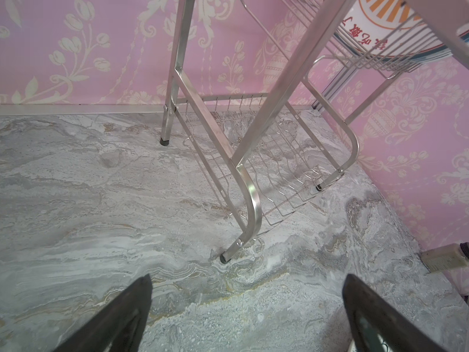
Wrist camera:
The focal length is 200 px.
From the tips of the fingers, how far is it to the dish rack at [266, 172] (cm)? Format: JSON Answer: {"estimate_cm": 37}
